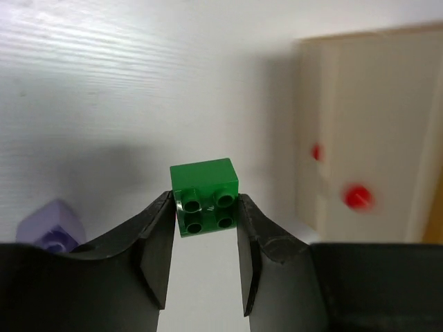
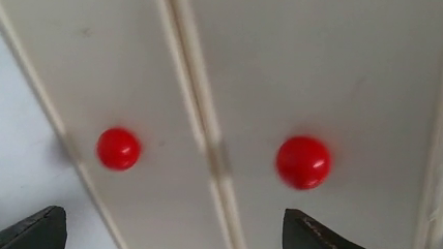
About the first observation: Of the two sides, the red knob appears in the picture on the right.
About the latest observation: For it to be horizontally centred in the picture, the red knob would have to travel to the left.
